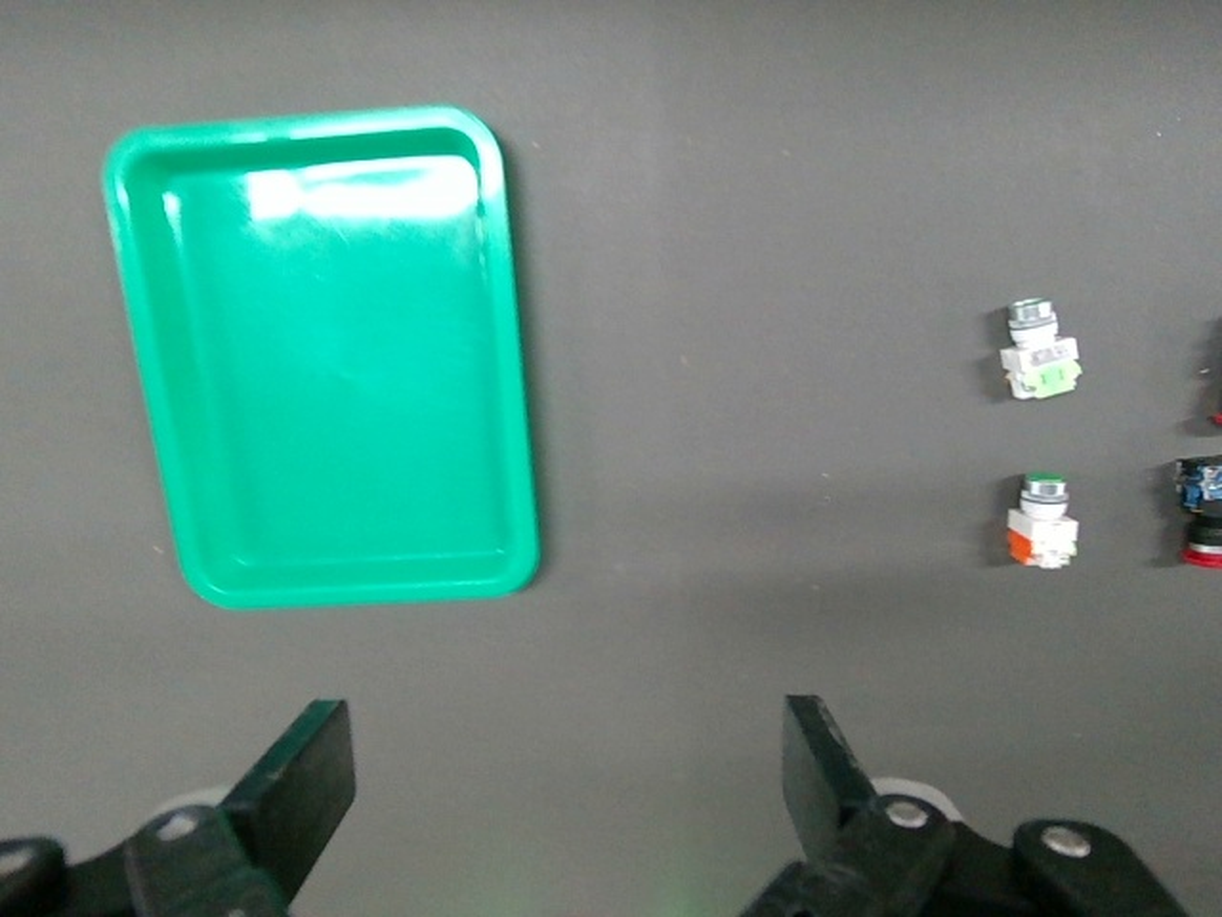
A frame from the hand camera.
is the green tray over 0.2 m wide Yes.
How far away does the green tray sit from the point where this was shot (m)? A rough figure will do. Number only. 0.53
